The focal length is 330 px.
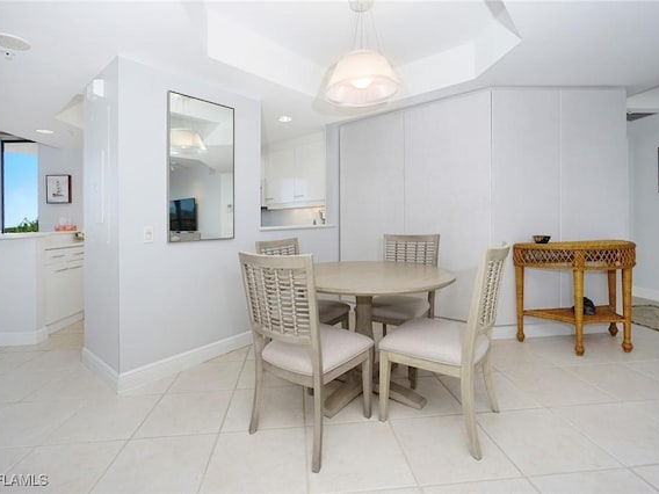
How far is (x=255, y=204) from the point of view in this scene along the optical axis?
3.09 meters

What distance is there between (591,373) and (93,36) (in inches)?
156

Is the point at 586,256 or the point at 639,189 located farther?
the point at 639,189

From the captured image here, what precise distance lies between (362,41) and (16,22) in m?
2.21

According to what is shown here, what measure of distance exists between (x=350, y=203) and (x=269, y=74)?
172cm

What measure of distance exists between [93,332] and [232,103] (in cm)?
216

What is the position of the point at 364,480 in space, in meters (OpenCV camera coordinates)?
(0.15, 0.99, 1.39)

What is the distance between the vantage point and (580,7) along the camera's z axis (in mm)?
1869

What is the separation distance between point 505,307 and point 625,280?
3.05 feet

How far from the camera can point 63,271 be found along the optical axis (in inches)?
145

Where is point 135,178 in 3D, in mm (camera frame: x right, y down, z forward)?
(-1331, -474, 2298)

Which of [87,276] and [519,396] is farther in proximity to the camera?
[87,276]

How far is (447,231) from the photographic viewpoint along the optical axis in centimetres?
325

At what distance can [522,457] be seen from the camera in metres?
1.49

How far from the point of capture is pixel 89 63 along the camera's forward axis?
2340 millimetres

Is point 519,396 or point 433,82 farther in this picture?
point 433,82

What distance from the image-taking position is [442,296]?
10.9 feet

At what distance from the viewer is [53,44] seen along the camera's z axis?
2126 millimetres

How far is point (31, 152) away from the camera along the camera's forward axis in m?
5.33

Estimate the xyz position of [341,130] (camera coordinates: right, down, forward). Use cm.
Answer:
(15, -143, 402)

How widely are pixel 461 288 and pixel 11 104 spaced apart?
4.65 metres

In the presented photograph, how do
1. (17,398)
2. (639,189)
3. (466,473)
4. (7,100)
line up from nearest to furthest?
(466,473) → (17,398) → (7,100) → (639,189)

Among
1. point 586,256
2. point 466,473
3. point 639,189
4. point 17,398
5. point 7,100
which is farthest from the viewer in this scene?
point 639,189
